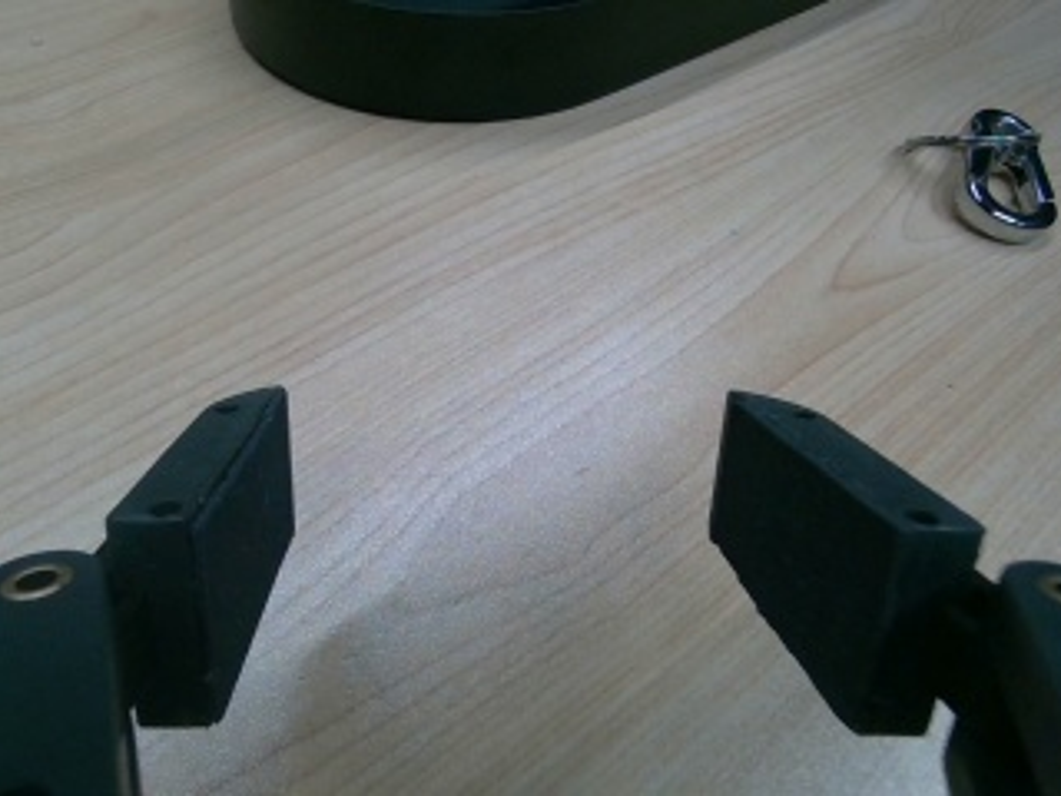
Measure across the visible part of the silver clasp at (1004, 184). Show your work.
Actual size ≈ 3.5 cm
Opposite edges: (962, 133), (1044, 234)
Size in the image = √((1044 − 962)² + (234 − 133)²) = 130 px
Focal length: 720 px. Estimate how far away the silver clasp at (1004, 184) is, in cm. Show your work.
Depth = focal length × actual size ÷ size in the image = 720 × 3.5 ÷ 130 = 19.4 cm
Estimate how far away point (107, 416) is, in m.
0.145
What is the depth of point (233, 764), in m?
0.107
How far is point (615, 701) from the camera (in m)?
0.113
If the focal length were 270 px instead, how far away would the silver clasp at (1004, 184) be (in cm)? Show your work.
Depth = focal length × actual size ÷ size in the image = 270 × 3.5 ÷ 130 = 7.3 cm
